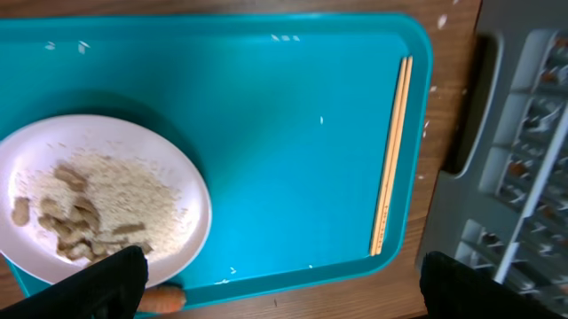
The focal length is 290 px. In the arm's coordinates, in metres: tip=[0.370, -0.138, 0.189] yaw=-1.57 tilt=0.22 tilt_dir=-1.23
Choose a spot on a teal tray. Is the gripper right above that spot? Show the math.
Teal tray: pixel (263, 89)
Where the gripper would land: (242, 119)
Offset right in the image ~ 0.021 m
Offset up in the image ~ 0.028 m
Image right, in the arm's axes = (cos(yaw), sin(yaw)) = (cos(-1.57), sin(-1.57)) = (0.001, -1.000)
Image up, in the arm's axes = (-sin(yaw), cos(yaw)) = (1.000, 0.001)
Move = offset right * image right + offset up * image up = 0.021 * (0.001, -1.000) + 0.028 * (1.000, 0.001) = (0.028, -0.021) m
Goal = tip + move = (0.370, -0.138) + (0.028, -0.021) = (0.398, -0.159) m
Distance to move = sqrt(0.028**2 + (-0.021)**2) = 0.035 m
Lined up (within 0.02 m)? 0.035 >= 0.02, so no
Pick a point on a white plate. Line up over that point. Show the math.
White plate: pixel (44, 143)
Where the gripper would land: (242, 119)
Offset right in the image ~ -0.163 m
Offset up in the image ~ -0.011 m
Image right, in the arm's axes = (cos(yaw), sin(yaw)) = (cos(-1.57), sin(-1.57)) = (0.001, -1.000)
Image up, in the arm's axes = (-sin(yaw), cos(yaw)) = (1.000, 0.001)
Move = offset right * image right + offset up * image up = -0.163 * (0.001, -1.000) + (-0.011) * (1.000, 0.001) = (-0.011, 0.163) m
Goal = tip + move = (0.370, -0.138) + (-0.011, 0.163) = (0.359, 0.025) m
Distance to move = sqrt((-0.011)**2 + 0.163**2) = 0.163 m
Lined up to begin with (within 0.02 m)? 0.163 >= 0.02, so no
